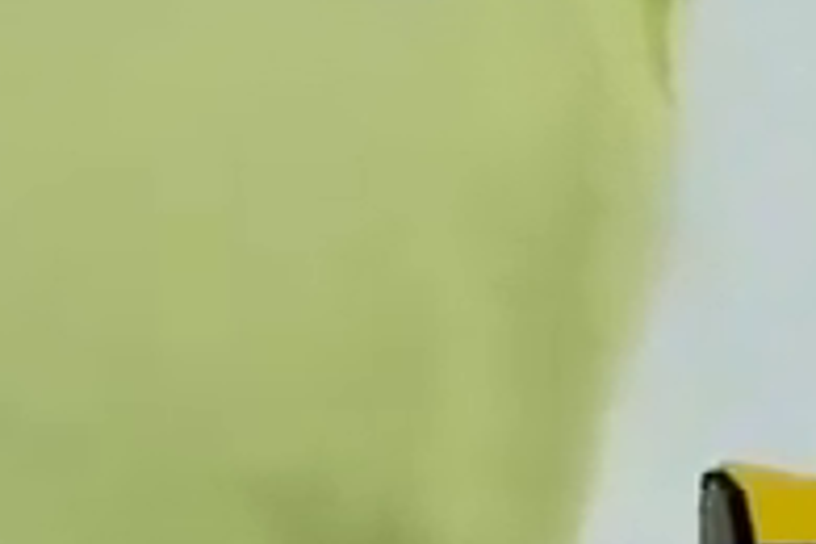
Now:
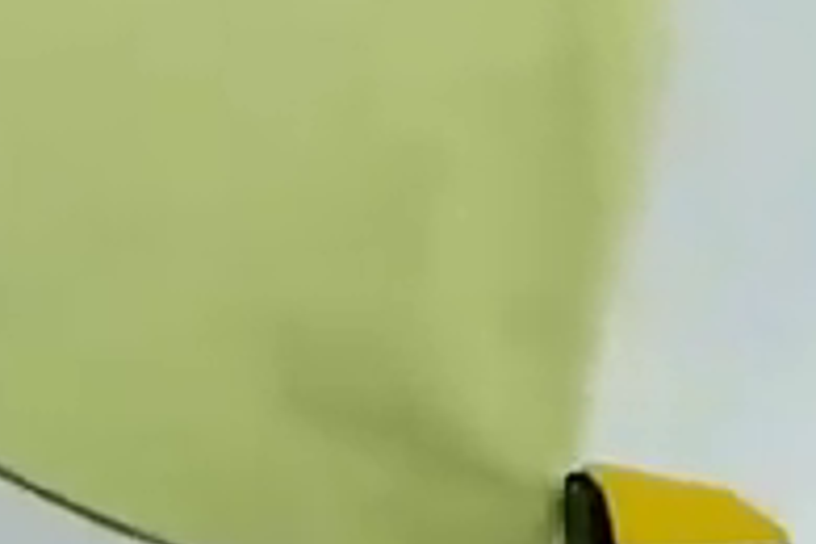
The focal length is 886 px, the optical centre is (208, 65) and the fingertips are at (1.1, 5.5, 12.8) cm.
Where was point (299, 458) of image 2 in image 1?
out of view
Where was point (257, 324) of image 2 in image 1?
[265, 467]
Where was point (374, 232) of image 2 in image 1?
[379, 383]
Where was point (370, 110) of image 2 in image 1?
[380, 267]
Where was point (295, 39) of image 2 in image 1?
[312, 197]
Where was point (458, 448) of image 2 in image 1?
out of view
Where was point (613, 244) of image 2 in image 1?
[603, 392]
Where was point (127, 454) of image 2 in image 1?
out of view
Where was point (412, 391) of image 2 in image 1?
[407, 530]
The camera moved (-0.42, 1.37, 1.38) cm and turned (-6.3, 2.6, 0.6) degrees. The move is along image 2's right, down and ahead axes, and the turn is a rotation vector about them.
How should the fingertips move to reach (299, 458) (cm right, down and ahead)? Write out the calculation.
Match in image 1: out of view, so can't triangulate
Depth: about 13.5 cm
Right of the camera: about 1.5 cm
Down from the camera: about 6.5 cm
Offset = (right, down, depth) - fingertips = (1.5, 6.5, 13.5) - (1.1, 5.5, 12.8) = (0.4, 1.0, 0.7) cm
Between the fingers? maybe
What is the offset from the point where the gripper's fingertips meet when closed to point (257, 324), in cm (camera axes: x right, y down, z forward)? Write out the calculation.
Match in image 1: (265, 467)
Lens distortion: too large to triangulate
Depth: about 15.5 cm
Right of the camera: about 0.9 cm
Down from the camera: about 4.7 cm
Offset = (right, down, depth) - fingertips = (0.9, 4.7, 15.5) - (1.1, 5.5, 12.8) = (-0.2, -0.8, 2.7) cm
Between the fingers? no
